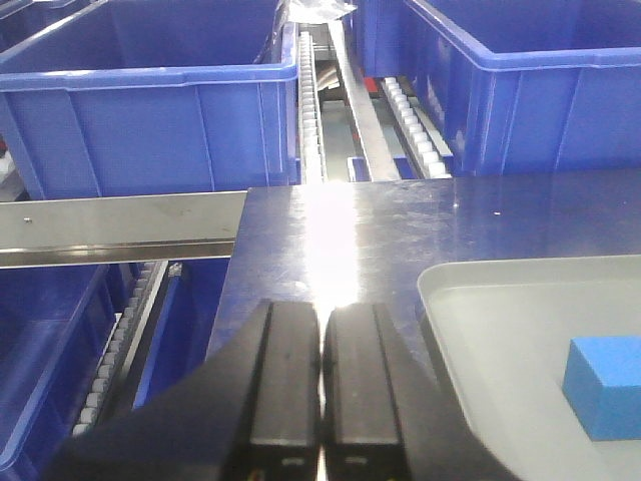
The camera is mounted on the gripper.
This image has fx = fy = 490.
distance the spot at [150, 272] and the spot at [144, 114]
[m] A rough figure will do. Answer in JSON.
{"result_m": 0.84}
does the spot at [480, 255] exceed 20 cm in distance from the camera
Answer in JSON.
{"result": true}
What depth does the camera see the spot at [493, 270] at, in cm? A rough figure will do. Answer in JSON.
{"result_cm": 38}
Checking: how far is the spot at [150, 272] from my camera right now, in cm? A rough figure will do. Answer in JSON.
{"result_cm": 130}
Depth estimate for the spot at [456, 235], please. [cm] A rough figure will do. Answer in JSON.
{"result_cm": 46}
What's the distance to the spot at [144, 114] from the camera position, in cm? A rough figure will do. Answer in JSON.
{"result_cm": 54}
